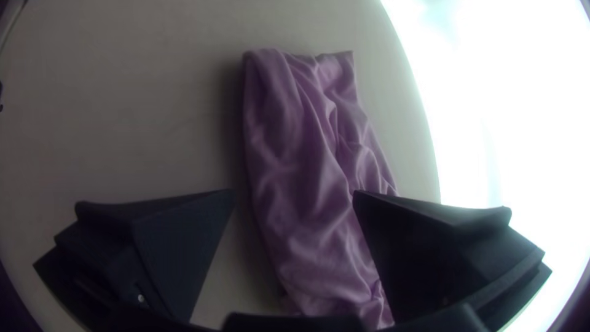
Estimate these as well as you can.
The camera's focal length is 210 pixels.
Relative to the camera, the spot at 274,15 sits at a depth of 0.22m.
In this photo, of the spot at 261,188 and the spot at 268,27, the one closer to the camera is the spot at 261,188.
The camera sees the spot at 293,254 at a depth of 0.12m.
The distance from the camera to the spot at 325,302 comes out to 0.12m.
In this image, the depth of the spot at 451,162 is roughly 0.50m.
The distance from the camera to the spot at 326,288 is 0.12m.
